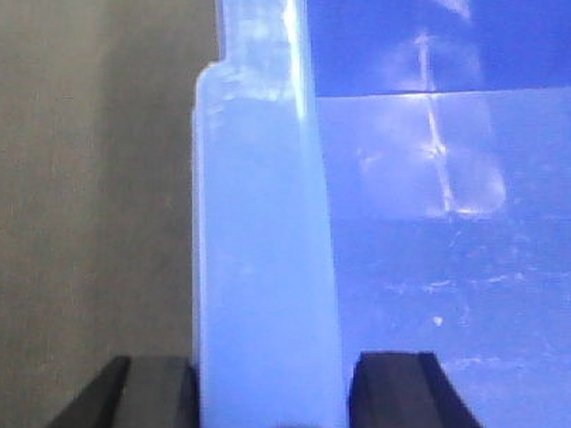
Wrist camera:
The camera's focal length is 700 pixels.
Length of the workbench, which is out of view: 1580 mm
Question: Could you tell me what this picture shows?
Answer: It is a close-up, slightly blurry view of a glossy blue plastic object, which looks like part of a bin or tray, with dark gripper fingers at the bottom edge.

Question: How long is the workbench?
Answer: The workbench is 1580 mm long.

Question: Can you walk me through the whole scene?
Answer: A pale blue raised edge runs from top to bottom through the middle of the view, with a shiny, deeper blue surface to its right that has bright reflections and scuff marks. To the left is a plain grey-brown surface. Two dark gripper fingers poke in at the bottom, one on either side of the pale blue edge.

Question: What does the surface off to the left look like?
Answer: It is a plain, dull grey-brown surface.

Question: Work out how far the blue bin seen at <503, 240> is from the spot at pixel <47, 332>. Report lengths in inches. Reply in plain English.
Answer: Looks like 11.0 inches.

